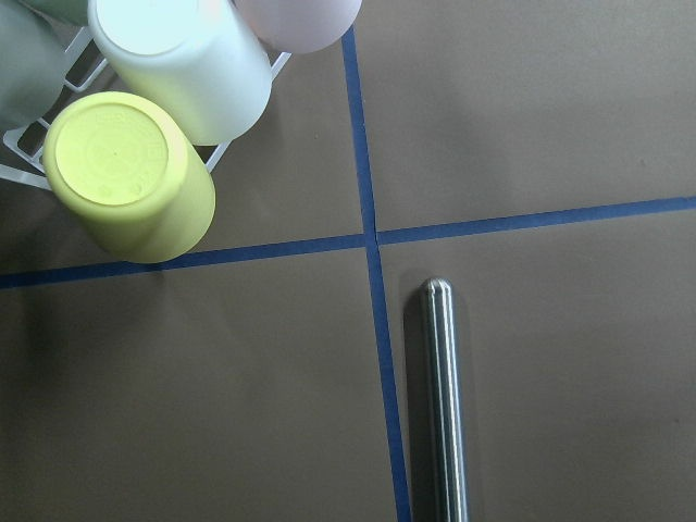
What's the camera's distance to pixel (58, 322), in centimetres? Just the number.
36.4
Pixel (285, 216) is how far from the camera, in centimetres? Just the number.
36.8
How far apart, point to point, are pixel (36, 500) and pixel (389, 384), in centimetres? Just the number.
26.8
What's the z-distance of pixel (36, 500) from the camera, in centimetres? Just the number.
36.1
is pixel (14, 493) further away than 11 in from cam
Yes
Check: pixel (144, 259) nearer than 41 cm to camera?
Yes
